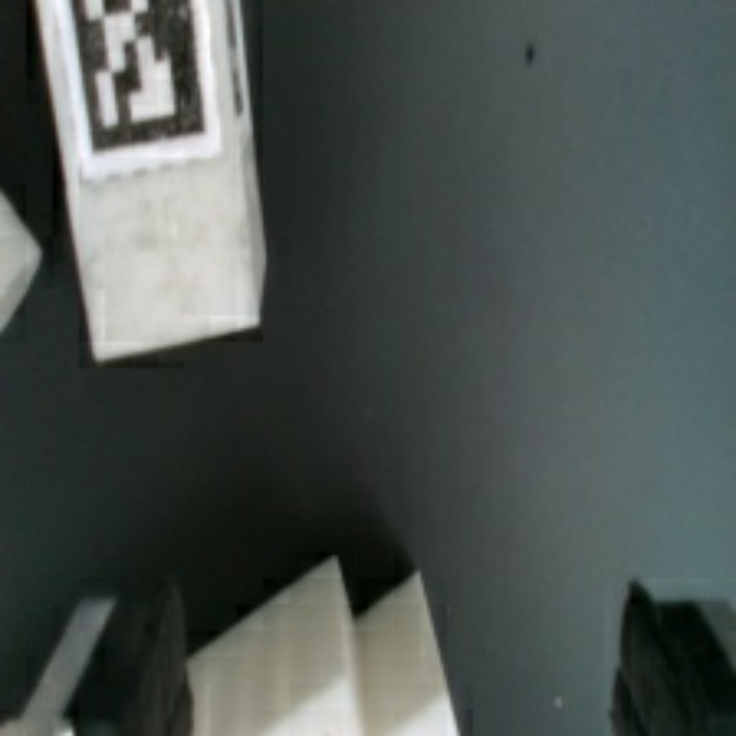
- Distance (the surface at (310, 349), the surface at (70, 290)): 0.057 meters.
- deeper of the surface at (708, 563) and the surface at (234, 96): The surface at (708, 563).
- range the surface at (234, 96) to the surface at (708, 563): 0.162 meters.
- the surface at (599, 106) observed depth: 0.134 meters.
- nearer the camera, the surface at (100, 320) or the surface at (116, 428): The surface at (100, 320).
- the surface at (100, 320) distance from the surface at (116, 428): 0.040 meters.
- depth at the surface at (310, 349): 0.135 meters.
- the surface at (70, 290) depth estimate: 0.124 meters.
